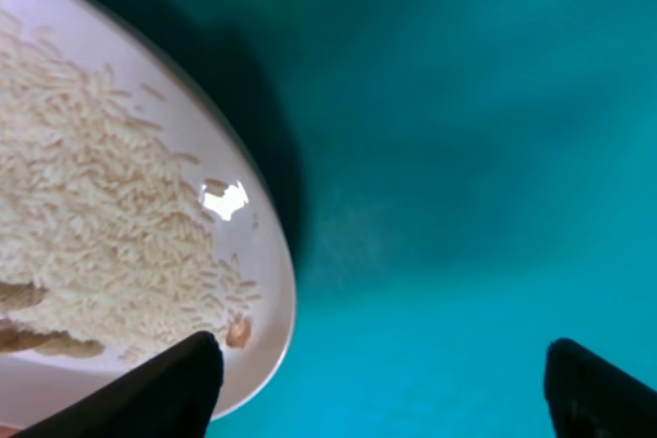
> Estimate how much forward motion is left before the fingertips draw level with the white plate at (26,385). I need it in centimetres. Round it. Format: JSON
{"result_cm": 5}
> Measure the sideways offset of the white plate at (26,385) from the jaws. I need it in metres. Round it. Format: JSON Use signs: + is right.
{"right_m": -0.15}
